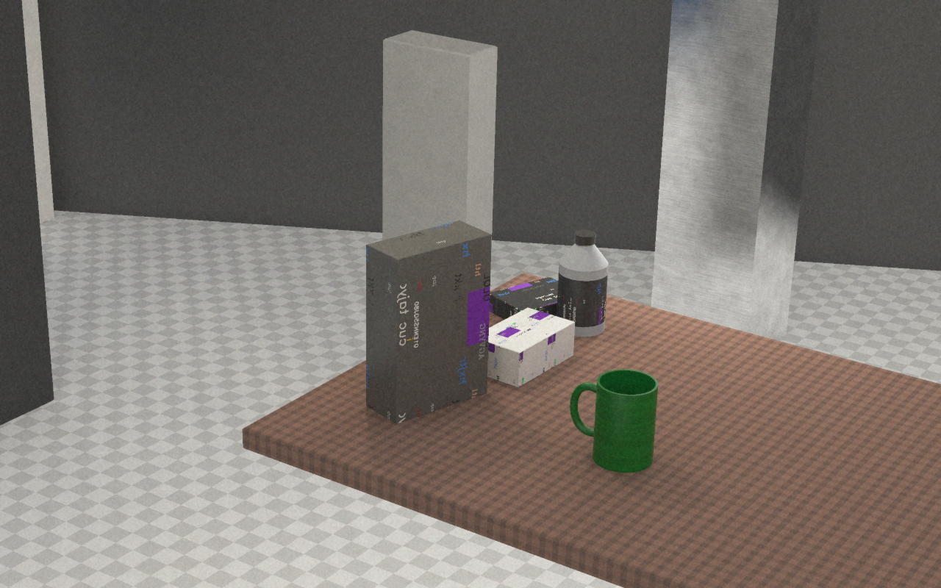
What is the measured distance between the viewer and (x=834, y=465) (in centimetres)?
203.9

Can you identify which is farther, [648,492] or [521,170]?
[521,170]

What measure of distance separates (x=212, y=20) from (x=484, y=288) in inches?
124.17

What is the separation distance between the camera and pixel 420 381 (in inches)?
83.38

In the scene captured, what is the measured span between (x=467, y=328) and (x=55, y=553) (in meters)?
1.660

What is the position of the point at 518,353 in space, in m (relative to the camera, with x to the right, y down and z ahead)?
(0.063, 0.078, 2.202)

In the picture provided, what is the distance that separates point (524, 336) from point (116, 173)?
130.57 inches

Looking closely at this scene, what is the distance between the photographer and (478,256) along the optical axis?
211.3cm

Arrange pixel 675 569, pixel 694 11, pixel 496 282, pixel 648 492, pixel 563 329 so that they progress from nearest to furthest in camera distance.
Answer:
pixel 675 569, pixel 648 492, pixel 563 329, pixel 694 11, pixel 496 282

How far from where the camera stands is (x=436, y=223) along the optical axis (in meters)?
3.689

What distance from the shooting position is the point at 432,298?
6.842ft

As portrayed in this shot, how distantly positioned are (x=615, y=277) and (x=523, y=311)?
2.660 metres

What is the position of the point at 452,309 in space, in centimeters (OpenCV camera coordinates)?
(-2.3, 2.0, 211.4)

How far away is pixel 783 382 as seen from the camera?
2.254 metres

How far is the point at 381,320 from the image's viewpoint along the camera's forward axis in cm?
208.5

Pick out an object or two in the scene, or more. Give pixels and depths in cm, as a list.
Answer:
- box [427,320]: 209.2 cm
- bottle [583,285]: 234.9 cm

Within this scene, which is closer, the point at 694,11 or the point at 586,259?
the point at 586,259

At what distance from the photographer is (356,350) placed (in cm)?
443.8
